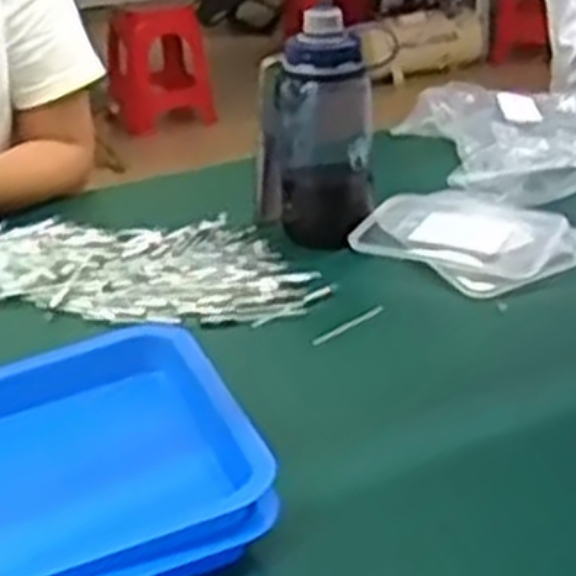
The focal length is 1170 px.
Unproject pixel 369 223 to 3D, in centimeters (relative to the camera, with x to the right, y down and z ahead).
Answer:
(7.7, -6.0, 109.6)

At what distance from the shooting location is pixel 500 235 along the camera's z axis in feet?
3.417

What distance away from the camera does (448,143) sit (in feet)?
4.150

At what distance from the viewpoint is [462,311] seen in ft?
3.172

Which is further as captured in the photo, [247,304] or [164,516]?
[247,304]

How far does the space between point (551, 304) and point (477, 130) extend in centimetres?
32.8

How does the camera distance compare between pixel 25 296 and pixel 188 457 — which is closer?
pixel 188 457

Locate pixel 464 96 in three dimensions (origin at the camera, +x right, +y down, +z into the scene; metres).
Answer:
(0.214, -0.232, 1.413)

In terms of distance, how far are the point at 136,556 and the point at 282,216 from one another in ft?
1.721

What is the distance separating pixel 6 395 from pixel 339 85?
1.471ft

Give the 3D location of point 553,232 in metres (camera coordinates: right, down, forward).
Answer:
(0.236, -0.050, 1.044)

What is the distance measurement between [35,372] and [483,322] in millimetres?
374

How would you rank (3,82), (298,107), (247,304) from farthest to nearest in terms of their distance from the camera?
(3,82)
(298,107)
(247,304)

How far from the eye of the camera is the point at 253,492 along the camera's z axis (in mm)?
647

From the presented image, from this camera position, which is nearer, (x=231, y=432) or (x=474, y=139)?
(x=231, y=432)

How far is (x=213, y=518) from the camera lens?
0.648m

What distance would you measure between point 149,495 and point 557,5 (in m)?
1.219

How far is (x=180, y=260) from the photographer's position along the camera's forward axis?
41.07 inches

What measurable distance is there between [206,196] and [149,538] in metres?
0.678

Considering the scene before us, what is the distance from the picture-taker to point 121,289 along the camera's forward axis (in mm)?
987

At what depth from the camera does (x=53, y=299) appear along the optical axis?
0.982 meters

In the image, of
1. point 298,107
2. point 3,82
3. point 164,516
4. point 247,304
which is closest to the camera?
point 164,516

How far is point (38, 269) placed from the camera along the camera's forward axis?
3.384 feet
